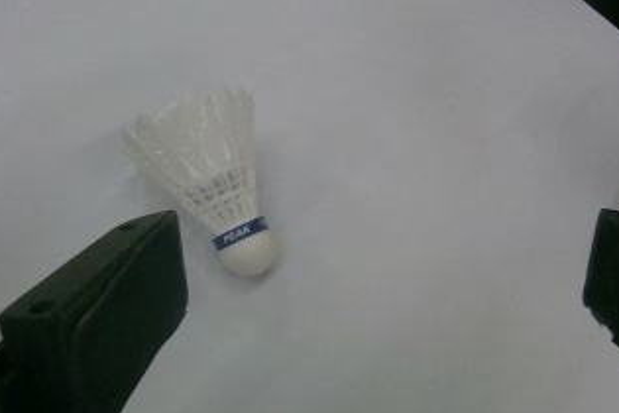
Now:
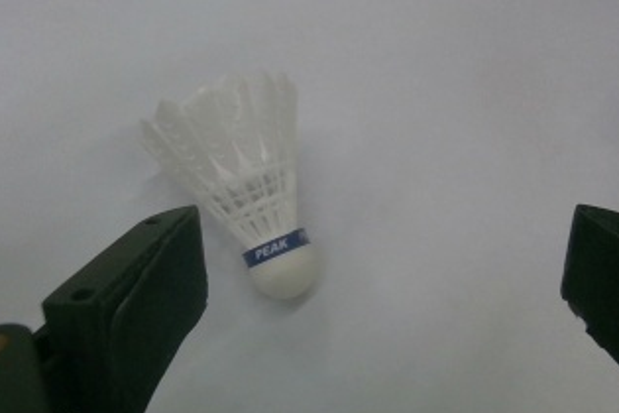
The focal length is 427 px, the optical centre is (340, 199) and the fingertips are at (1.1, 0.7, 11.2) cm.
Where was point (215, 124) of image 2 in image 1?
[185, 133]
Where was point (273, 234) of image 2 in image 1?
[238, 222]
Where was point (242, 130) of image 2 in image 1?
[208, 137]
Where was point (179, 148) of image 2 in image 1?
[155, 153]
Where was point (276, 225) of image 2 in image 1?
[239, 214]
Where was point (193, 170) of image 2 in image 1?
[167, 171]
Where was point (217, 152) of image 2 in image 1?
[187, 155]
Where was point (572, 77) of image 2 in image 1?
[497, 78]
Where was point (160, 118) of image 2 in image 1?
[137, 128]
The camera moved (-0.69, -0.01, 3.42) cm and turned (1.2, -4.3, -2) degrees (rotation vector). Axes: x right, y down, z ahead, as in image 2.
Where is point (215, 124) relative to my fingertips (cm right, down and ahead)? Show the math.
Match in image 1: (185, 133)
Lens distortion: small
Corrected for the turn = (185, 133) rotated by (-1.2, 4.3, 2) degrees = (223, 139)
Shift in y = 139 - 124 = 15 px
Pixels from centre = 139 - 199 = -60 px
Depth = (focal length · move down - pixels from centre · move ahead) / shift = (427 · (-0.01) - (-60) · 3.42) / 15 = (-4.27 - (-205.2)) / 15 = 200.93 / 15 = 13.4 cm
Right of the camera = (x - centre x) · depth / focal length = (215 - 340) · 13.4 / 427 = -3.9 cm
Down from the camera = (y - centre y) · depth / focal length = (124 - 199) · 13.4 / 427 = -2.4 cm
From the fingertips = (right, down, depth) - fingertips = (-3.9, -2.4, 13.4) - (1.1, 0.7, 11.2) = (-5.0, -3.1, 2.2) cm
Between the fingers? no
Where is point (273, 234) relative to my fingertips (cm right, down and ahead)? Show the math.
Match in image 1: (238, 222)
Lens distortion: small
Corrected for the turn = (238, 222) rotated by (-1.2, 4.3, 2) degrees = (270, 228)
Shift in y = 228 - 234 = -6 px, too small to triangulate
Depth ≈ 15.5 cm
Right of the camera = (x - centre x) · depth / focal length = (273 - 340) · 15.5 / 427 = -2.4 cm
Down from the camera = (y - centre y) · depth / focal length = (234 - 199) · 15.5 / 427 = 1.3 cm
From the fingertips = (right, down, depth) - fingertips = (-2.4, 1.3, 15.5) - (1.1, 0.7, 11.2) = (-3.5, 0.6, 4.3) cm
Between the fingers? no
